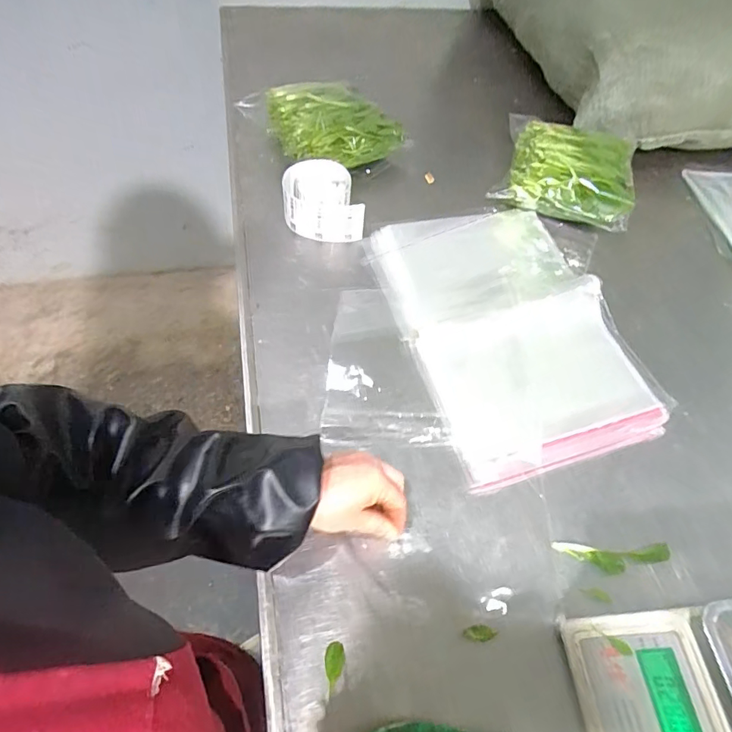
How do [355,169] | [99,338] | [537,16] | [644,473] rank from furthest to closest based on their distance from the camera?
[99,338] > [537,16] > [355,169] > [644,473]

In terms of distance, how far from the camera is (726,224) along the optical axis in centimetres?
74.3

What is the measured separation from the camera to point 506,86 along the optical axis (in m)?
0.997

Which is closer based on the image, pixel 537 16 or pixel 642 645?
pixel 642 645

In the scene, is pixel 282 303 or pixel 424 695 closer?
pixel 424 695

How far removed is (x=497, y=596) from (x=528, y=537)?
68 millimetres

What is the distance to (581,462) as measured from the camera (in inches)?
20.38

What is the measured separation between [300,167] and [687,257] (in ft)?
1.936

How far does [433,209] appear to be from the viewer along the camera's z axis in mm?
812

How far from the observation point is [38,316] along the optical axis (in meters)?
1.439

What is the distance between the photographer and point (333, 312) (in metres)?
0.607

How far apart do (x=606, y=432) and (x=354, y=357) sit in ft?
0.991

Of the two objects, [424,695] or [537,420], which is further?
[537,420]

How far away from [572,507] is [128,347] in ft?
4.578

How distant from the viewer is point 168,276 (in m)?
1.484

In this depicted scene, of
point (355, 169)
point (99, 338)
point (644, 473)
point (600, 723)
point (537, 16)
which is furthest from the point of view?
point (99, 338)

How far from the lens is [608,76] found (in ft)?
2.348

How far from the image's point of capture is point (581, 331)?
585 mm

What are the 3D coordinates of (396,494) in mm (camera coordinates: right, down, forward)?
(27, 116, 421)

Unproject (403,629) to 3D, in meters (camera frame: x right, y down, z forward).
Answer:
(0.034, 0.239, 0.422)

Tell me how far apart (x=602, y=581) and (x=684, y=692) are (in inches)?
4.26

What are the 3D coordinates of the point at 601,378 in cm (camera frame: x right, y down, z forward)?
(28.5, 1.5, 56.5)

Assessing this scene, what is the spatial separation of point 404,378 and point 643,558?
30.1cm
